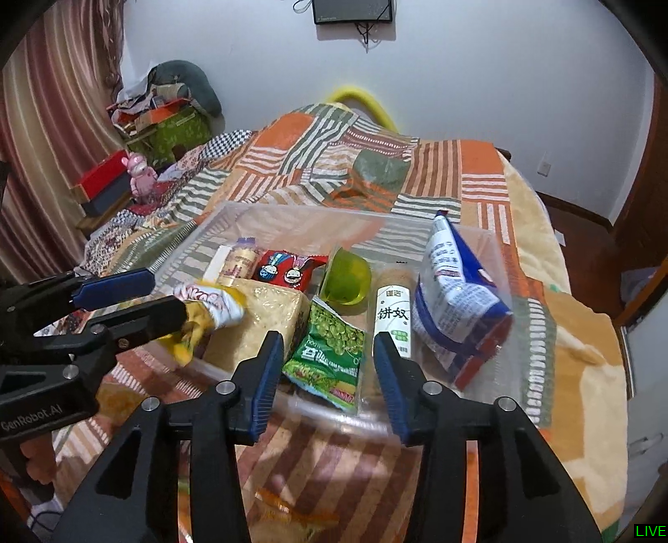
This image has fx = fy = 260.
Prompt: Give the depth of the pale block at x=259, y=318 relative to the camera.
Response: 13 centimetres

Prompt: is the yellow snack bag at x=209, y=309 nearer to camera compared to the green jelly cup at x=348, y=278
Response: Yep

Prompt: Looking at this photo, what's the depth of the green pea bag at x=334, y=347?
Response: 13 centimetres

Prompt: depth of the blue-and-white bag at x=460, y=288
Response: 10 centimetres

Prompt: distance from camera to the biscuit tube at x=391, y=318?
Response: 14 centimetres

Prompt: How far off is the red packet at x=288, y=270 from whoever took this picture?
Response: 18 centimetres

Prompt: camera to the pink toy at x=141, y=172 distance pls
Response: 64 centimetres

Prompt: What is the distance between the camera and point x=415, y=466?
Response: 11 centimetres

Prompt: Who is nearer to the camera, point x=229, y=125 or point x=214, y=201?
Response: Point x=214, y=201

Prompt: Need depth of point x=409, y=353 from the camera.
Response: 13 centimetres

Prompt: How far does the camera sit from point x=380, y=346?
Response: 11 centimetres

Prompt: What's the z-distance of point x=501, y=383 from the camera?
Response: 13 centimetres

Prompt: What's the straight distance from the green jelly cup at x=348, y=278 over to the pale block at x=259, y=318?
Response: 6 centimetres

